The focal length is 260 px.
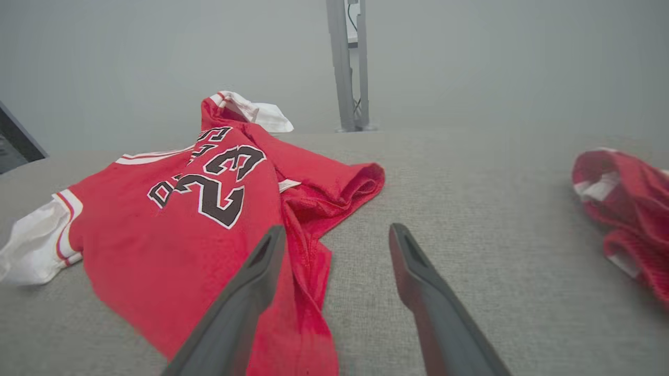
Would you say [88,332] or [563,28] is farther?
[563,28]

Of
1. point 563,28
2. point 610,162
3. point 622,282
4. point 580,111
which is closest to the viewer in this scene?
point 622,282

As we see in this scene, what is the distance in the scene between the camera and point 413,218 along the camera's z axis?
0.203m

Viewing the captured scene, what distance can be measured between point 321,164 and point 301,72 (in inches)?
16.36

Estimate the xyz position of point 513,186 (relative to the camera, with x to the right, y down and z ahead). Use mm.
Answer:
(156, -19, 222)

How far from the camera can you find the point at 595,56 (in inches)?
18.43

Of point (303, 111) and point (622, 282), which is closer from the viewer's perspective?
point (622, 282)

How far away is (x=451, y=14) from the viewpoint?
1.527ft

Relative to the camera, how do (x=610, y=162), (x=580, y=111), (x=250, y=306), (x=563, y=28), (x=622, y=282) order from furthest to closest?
(x=580, y=111), (x=563, y=28), (x=610, y=162), (x=622, y=282), (x=250, y=306)

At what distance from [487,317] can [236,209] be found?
0.638 ft

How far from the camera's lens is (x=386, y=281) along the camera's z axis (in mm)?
165

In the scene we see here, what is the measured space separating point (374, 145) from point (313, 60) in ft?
1.139

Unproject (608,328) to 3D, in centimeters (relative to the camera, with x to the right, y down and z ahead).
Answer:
(14.6, 6.4, 12.9)

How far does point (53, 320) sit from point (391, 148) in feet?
1.088

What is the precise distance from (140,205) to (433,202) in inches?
10.62

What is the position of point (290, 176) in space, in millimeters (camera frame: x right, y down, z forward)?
(-41, -30, 243)

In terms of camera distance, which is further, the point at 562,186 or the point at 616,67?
the point at 616,67

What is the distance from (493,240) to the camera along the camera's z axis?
0.589 feet

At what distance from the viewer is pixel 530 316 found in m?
0.139

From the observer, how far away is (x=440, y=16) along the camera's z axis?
47.1cm

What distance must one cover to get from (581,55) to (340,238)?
0.632m

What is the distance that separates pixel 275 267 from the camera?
88 millimetres

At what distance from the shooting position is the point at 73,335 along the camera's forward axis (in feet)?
0.535
